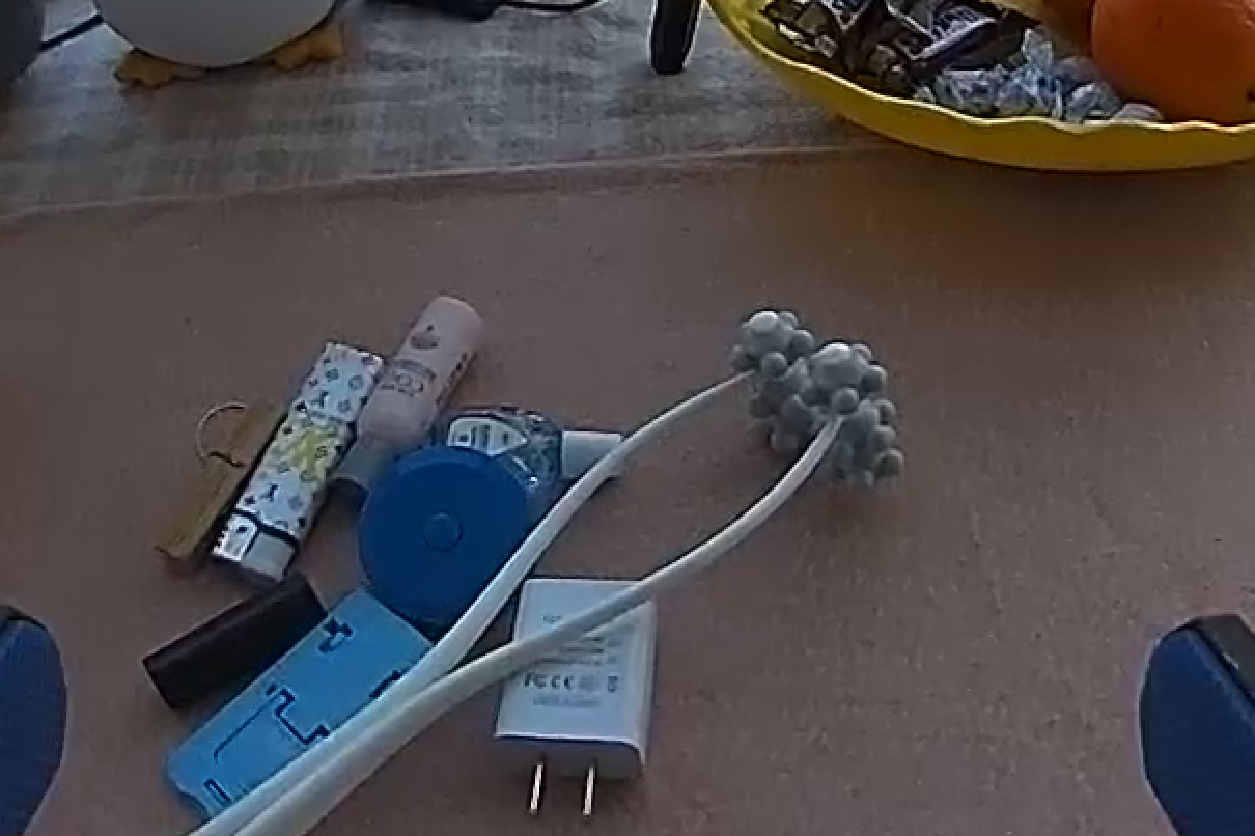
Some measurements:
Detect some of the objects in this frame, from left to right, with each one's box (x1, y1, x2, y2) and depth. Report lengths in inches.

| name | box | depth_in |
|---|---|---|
| black cylinder | [143, 570, 326, 712] | 12.7 |
| light blue box | [164, 591, 429, 817] | 12.7 |
| pink tube | [338, 295, 483, 492] | 14.9 |
| blue round container | [357, 446, 537, 639] | 13.3 |
| white power adapter | [494, 579, 656, 817] | 11.5 |

